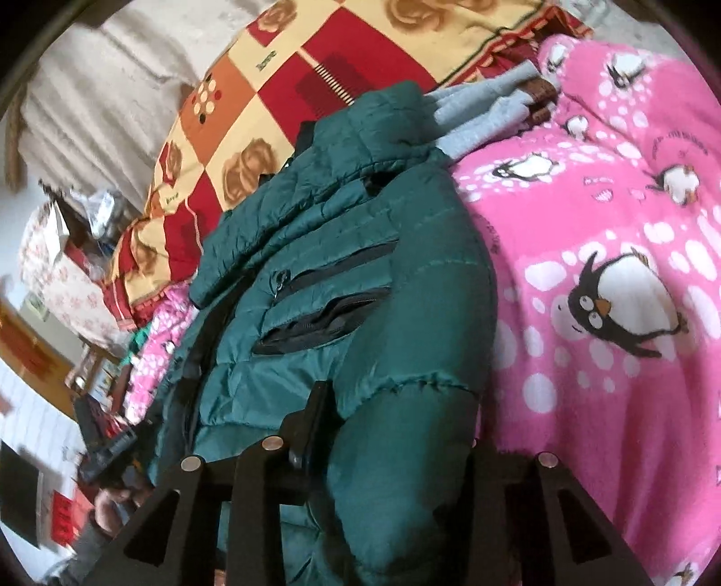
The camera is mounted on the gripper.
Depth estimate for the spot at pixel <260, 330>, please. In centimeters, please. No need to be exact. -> 19 cm from the camera.
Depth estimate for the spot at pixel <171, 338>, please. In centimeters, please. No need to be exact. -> I'd estimate 65 cm.
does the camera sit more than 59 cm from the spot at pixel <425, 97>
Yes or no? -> no
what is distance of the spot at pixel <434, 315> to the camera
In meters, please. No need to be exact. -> 0.09 m.
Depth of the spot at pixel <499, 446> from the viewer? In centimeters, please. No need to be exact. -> 8 cm or so.
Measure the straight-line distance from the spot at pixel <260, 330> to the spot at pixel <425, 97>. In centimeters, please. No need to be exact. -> Straight line: 36 cm.
